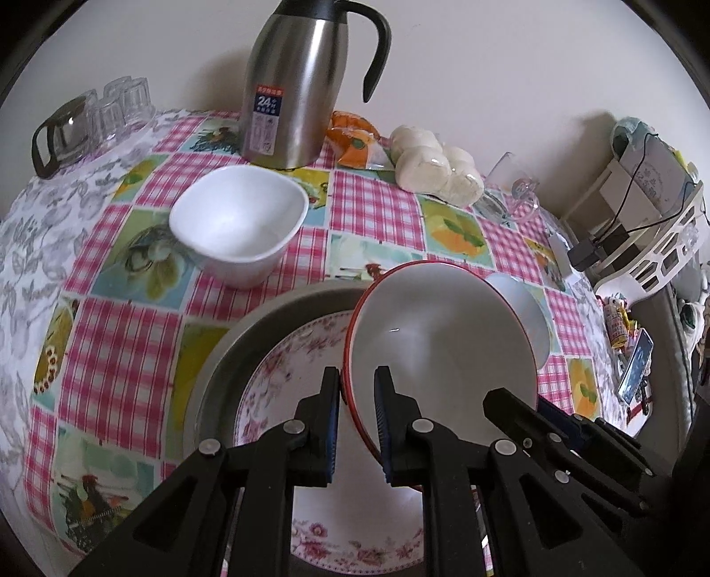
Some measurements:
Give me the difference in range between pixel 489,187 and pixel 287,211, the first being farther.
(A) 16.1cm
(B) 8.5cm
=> A
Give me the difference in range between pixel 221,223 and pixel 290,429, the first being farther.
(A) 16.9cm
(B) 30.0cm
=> A
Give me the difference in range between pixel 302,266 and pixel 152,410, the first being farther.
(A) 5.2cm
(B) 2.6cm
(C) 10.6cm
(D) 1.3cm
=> C
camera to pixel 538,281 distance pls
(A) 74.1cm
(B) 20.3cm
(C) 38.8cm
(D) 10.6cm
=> C
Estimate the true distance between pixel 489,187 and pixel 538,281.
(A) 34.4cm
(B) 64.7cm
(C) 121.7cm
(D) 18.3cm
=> D
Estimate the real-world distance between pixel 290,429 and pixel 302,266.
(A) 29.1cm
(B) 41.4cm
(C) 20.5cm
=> C
